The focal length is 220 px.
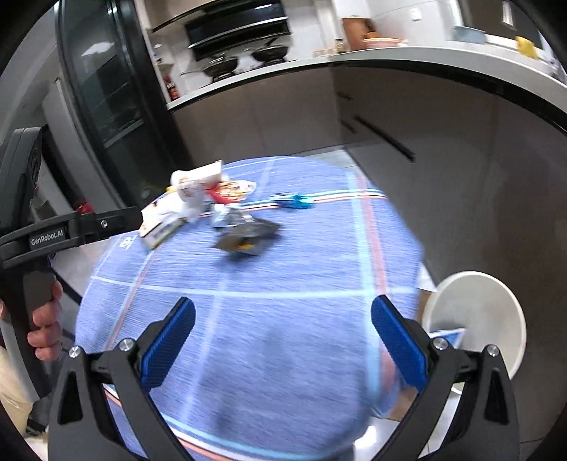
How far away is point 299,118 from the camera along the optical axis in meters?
1.46

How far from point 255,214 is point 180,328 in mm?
236

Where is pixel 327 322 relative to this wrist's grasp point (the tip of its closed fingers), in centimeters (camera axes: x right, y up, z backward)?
(3.6, -3.8, -4.5)

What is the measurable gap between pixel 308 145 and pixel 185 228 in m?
1.50

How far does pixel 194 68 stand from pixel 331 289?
7.263ft

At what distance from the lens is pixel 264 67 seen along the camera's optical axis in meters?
1.18

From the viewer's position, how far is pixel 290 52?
146.0 centimetres

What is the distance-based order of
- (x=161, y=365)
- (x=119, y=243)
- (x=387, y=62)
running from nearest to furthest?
(x=161, y=365) → (x=119, y=243) → (x=387, y=62)

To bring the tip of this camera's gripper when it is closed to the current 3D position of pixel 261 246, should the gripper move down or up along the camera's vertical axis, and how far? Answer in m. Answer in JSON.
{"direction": "up", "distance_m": 0.024}

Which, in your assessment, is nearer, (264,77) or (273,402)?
(273,402)

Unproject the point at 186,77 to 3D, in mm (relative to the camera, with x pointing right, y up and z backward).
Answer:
(-919, 1489, -1516)

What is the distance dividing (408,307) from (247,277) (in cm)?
16.5

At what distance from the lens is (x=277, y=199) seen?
29.8cm

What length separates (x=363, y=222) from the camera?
0.25 m

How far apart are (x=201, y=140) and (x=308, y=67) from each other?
0.98m

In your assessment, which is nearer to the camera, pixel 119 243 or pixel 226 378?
pixel 226 378

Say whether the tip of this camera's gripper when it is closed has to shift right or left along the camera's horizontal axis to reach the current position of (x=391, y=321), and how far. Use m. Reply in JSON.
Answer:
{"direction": "right", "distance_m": 0.047}

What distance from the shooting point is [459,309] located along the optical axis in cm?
29.9

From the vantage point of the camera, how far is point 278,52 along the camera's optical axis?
1.27m

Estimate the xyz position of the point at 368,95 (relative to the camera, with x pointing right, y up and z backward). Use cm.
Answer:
(39.9, 66.6, -83.8)

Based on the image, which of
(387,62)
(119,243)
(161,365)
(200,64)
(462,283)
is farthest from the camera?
(200,64)

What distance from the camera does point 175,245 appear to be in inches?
11.99

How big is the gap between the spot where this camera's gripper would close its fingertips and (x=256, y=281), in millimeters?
102

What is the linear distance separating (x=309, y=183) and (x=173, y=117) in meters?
1.59

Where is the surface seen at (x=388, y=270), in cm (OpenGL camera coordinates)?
(10.1, -3.4, -19.5)

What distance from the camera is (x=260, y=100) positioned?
1.35 m

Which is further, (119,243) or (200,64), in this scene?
(200,64)
